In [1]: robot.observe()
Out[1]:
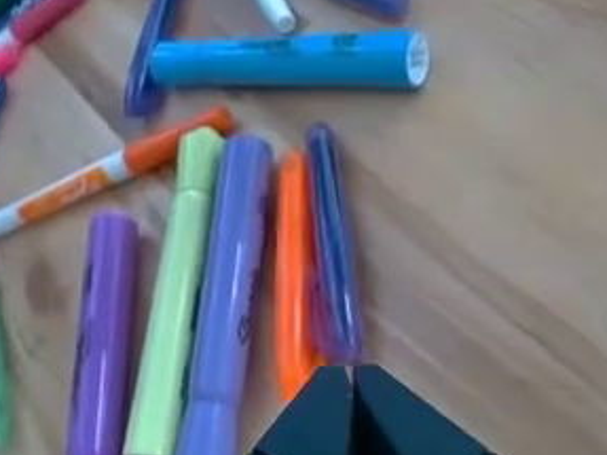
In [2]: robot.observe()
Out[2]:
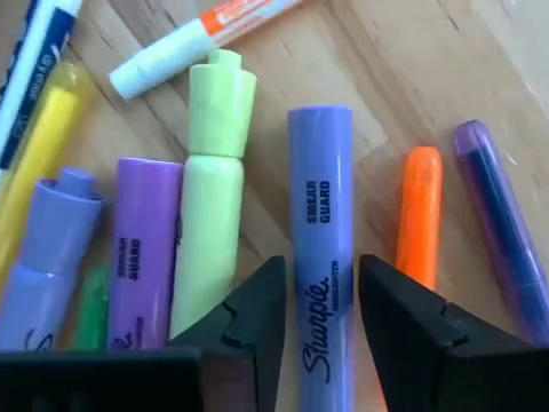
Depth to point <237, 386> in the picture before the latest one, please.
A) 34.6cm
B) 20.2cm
B
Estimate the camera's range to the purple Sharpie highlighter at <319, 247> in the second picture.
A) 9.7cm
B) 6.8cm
A
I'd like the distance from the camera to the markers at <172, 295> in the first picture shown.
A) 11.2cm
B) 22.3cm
B
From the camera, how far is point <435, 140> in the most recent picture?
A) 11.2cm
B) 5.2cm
A
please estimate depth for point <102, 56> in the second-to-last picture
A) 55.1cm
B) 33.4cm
B
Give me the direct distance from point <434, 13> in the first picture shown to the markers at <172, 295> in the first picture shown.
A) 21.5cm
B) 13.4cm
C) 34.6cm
B
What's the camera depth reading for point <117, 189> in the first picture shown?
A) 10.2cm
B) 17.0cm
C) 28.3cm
C
